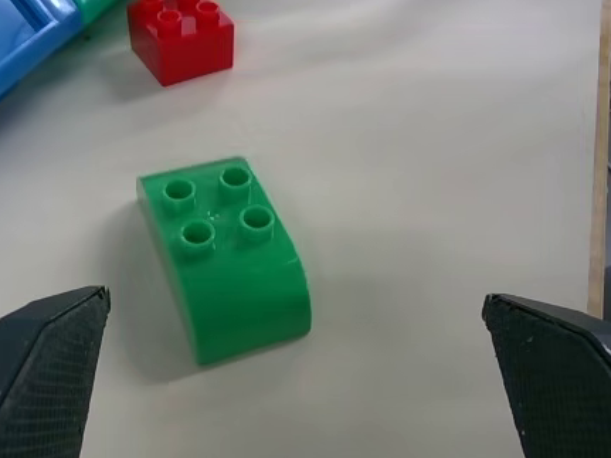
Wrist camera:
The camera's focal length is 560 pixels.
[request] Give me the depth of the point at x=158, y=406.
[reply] 12.4 cm
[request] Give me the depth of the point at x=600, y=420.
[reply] 7.1 cm
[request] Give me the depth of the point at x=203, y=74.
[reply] 21.6 cm
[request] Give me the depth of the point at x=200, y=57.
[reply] 21.1 cm
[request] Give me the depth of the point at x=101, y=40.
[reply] 22.8 cm
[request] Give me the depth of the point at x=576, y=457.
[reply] 7.5 cm
